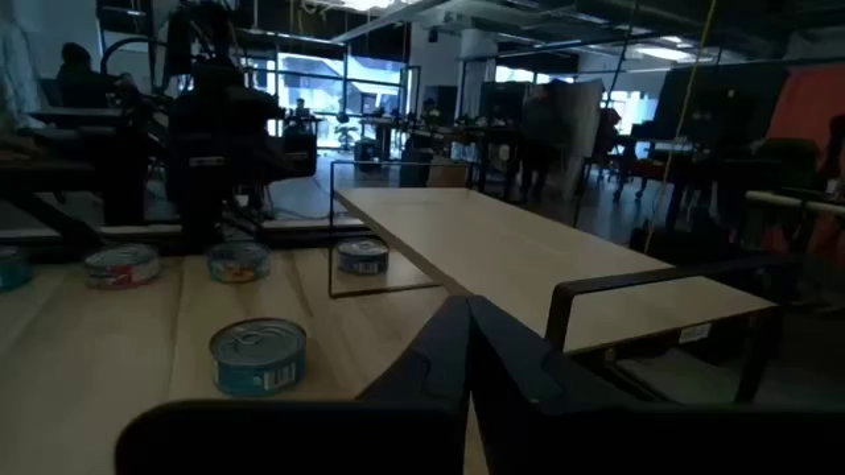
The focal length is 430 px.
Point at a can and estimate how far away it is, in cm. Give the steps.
Pixel: (256, 347)
Edges: (213, 357), (304, 357)
Size in the image = 304 - 213 = 91 px
Actual size: about 7.6 cm
Depth = focal length * actual size / size in the image = 430 * 7.6 / 91 = 35.9 cm
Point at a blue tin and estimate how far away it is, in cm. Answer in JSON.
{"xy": [16, 271], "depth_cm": 52.9}
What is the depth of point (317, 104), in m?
3.96
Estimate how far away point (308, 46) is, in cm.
392.3
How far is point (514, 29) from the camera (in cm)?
405.5
